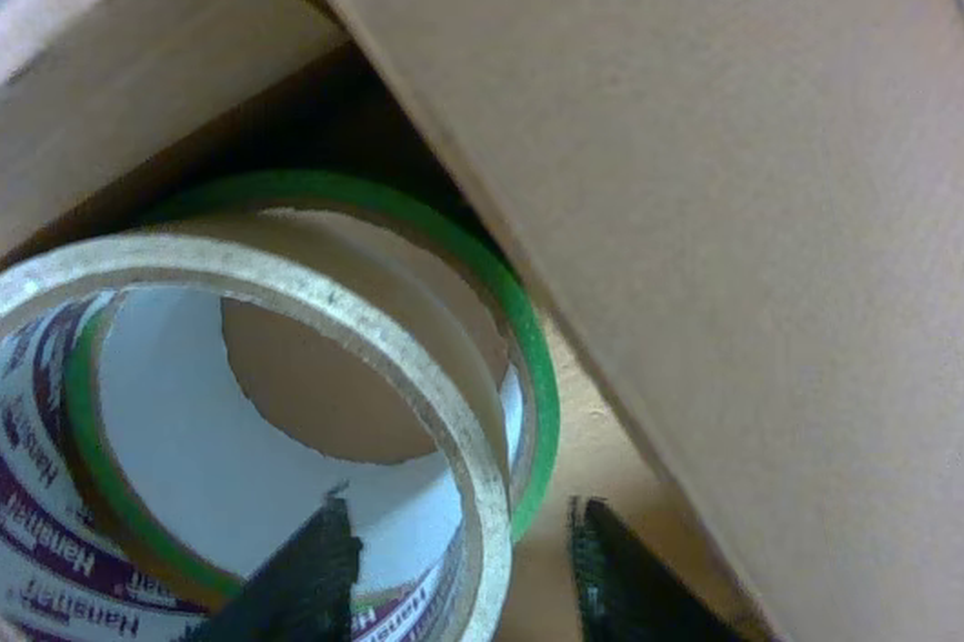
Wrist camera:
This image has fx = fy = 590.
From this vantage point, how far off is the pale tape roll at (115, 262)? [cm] 7.5 cm
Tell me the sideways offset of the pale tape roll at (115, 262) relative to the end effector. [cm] left: 4.5 cm
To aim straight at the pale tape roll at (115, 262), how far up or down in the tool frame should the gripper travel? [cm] up: 4.6 cm
